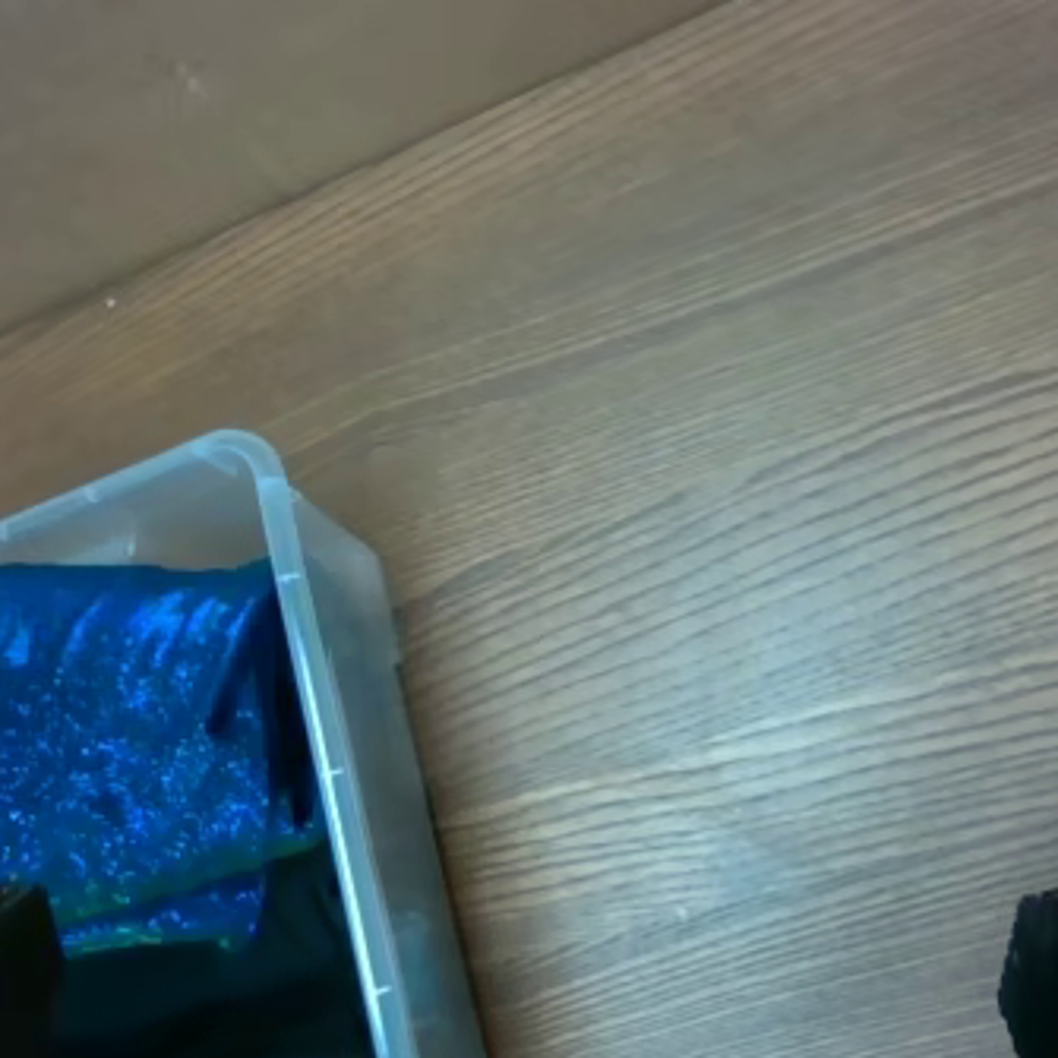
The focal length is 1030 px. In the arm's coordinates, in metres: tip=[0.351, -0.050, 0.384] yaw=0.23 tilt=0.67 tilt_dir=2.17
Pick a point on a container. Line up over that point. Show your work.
Container: at (194, 510)
Where the gripper would land: (775, 801)
Error right in the picture ≈ -0.248 m
Error up in the picture ≈ 0.130 m
Picture right, in the arm's axes = (cos(yaw), sin(yaw)) = (cos(0.23), sin(0.23)) = (0.974, 0.228)
Picture up, in the arm's axes = (-sin(yaw), cos(yaw)) = (-0.228, 0.974)
Move = error right × picture right + error up × picture up = -0.248 × (0.974, 0.228) + 0.130 × (-0.228, 0.974) = (-0.271, 0.070) m
New position = tip + move = (0.351, -0.050) + (-0.271, 0.070) = (0.080, 0.020) m
Length of the move = √((-0.271)² + 0.070²) = 0.280 m
Lined up to begin with (within 0.02 m)? 0.280 ≥ 0.02, so no
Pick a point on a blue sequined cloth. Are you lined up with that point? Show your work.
Blue sequined cloth: at (39, 721)
Where the gripper would land: (775, 801)
Error right in the picture ≈ -0.283 m
Error up in the picture ≈ 0.032 m
Picture right, in the arm's axes = (cos(yaw), sin(yaw)) = (cos(0.23), sin(0.23)) = (0.974, 0.228)
Picture up, in the arm's axes = (-sin(yaw), cos(yaw)) = (-0.228, 0.974)
Move = error right × picture right + error up × picture up = -0.283 × (0.974, 0.228) + 0.032 × (-0.228, 0.974) = (-0.283, -0.033) m
New position = tip + move = (0.351, -0.050) + (-0.283, -0.033) = (0.068, -0.083) m
Length of the move = √((-0.283)² + (-0.033)²) = 0.285 m
Lined up (within 0.02 m)? 0.285 ≥ 0.02, so no
